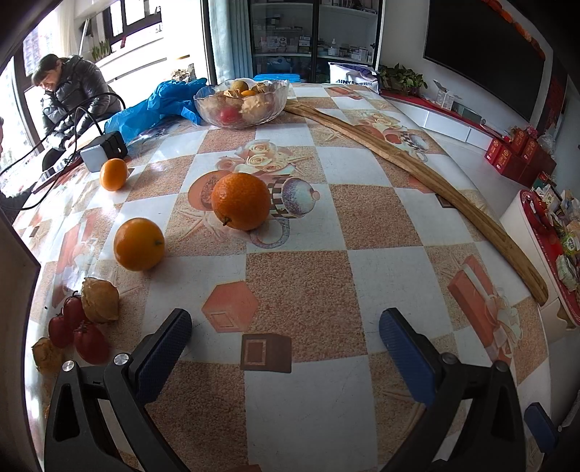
<question>Which of the point at column 115, row 186 and the point at column 124, row 336 is at the front, depth-wise?
Options: the point at column 115, row 186 | the point at column 124, row 336</question>
<answer>the point at column 124, row 336</answer>
<question>Estimate the camera's range to the point at column 442, row 162.
Options: 20.3 cm | 13.3 cm</question>
<answer>20.3 cm</answer>
<question>Check whether the distance from the camera to the point at column 323, row 70 is below 200 cm.
Options: No | Yes</question>
<answer>Yes</answer>
<question>What's the distance between the point at column 323, row 70 and the point at column 305, row 325?
Options: 481.8 cm | 172.8 cm | 342.3 cm | 243.2 cm</question>
<answer>172.8 cm</answer>
<question>The point at column 115, row 186 from the point at column 330, row 332, distance?
Options: 16.4 cm | 23.1 cm | 11.6 cm</question>
<answer>23.1 cm</answer>
<question>How long would a straight line from the point at column 442, row 162 to the point at column 112, row 317 be?
Options: 34.1 cm | 59.8 cm</question>
<answer>34.1 cm</answer>
